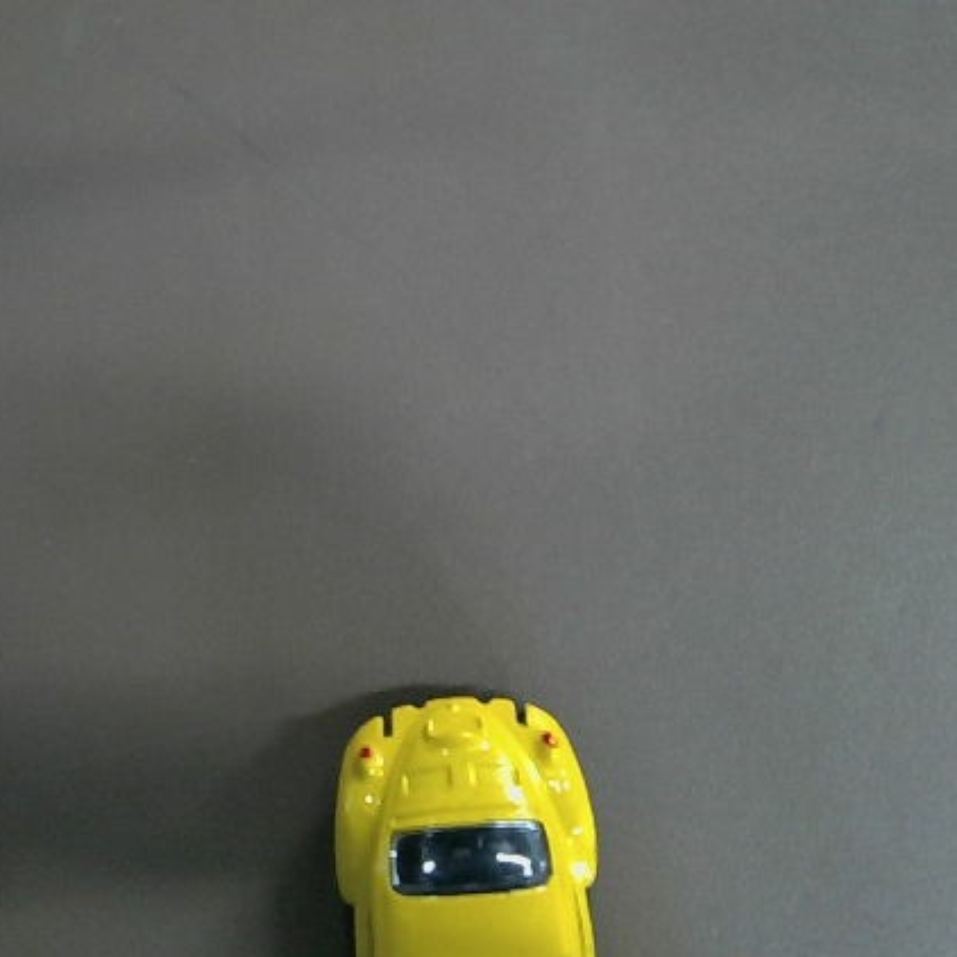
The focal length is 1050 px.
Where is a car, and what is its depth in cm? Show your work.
Pixel: (463, 806)
Opposite edges: (344, 898), (586, 890)
Span in pixels = sqrt((586 - 344)^2 + (898 - 890)^2) = 242 px
Physical span: about 3.8 cm
Distance from the camera = focal length * physical span / span in pixels = 1050 * 3.8 / 242 = 16.5 cm
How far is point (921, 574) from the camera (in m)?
0.19
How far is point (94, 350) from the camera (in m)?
0.19
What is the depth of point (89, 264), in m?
0.19
